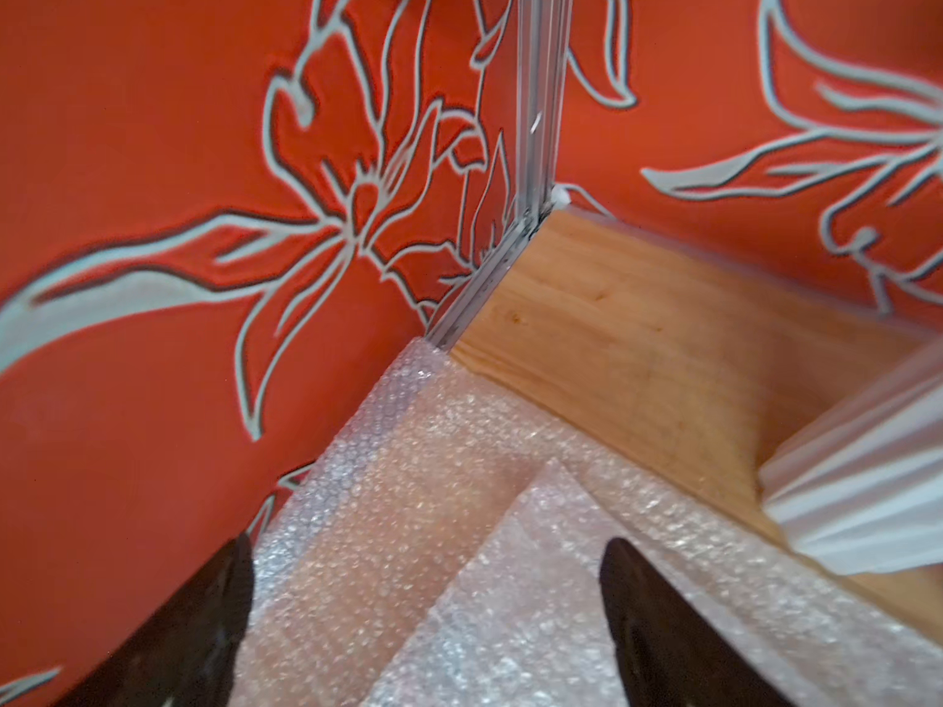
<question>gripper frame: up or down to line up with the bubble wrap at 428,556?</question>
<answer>Move down.</answer>
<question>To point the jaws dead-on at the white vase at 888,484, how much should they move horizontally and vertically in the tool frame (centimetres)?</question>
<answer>Shift 22.5 centimetres right and 6.9 centimetres down.</answer>
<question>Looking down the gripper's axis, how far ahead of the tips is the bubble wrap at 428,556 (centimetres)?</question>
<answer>About 14.2 centimetres.</answer>
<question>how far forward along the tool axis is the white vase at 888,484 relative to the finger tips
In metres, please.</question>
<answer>Approximately 0.085 metres.</answer>
